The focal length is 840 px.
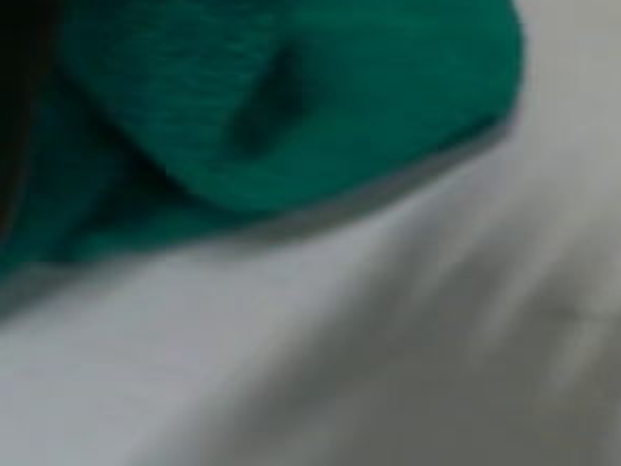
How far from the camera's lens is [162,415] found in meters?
0.213

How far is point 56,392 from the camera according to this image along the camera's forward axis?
0.214m

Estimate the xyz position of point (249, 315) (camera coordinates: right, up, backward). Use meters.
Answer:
(-0.016, -0.023, -0.239)

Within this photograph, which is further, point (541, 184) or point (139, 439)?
point (541, 184)

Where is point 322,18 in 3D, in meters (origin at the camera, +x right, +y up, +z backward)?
(0.005, 0.089, -0.350)

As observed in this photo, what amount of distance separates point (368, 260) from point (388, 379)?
0.149 ft

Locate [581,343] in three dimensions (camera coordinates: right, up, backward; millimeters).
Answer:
(83, -34, -250)

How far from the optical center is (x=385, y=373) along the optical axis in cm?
23.1

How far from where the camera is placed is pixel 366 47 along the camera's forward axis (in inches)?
13.33

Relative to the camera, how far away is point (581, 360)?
0.245m

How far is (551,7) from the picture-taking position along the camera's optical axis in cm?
41.5

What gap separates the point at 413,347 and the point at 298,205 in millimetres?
63

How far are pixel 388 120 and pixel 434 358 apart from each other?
10.6 cm

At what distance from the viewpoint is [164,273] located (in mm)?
245

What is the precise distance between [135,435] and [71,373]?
2.4 centimetres

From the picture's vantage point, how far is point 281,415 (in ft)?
0.713

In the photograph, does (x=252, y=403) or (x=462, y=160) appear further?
(x=462, y=160)

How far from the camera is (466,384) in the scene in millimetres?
232

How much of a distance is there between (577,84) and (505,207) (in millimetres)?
106

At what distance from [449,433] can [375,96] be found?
14.4 centimetres
